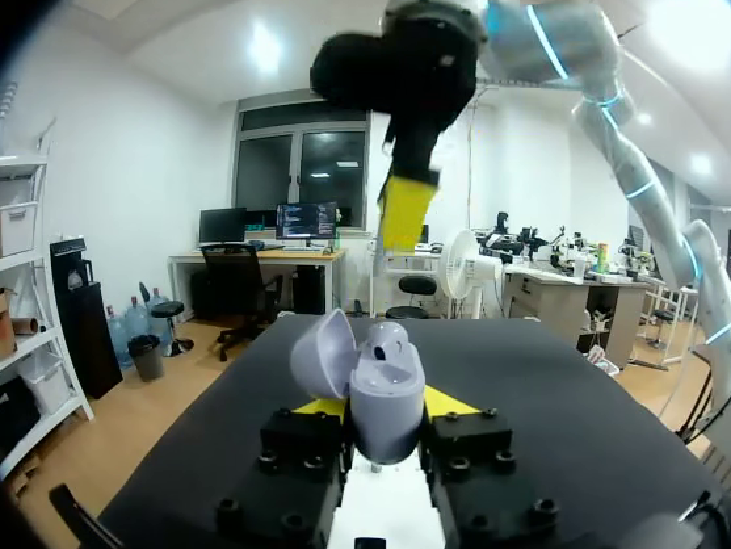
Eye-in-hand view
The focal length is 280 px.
The distance separating the case seen at (381, 385) and the surface at (173, 171) is roughly 301 centimetres.
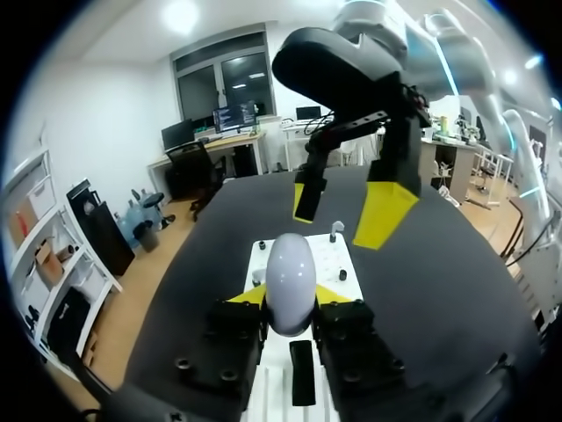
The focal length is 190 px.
The distance separating the surface at (156, 279) and the closed case seen at (290, 280) is roughly 169 centimetres.
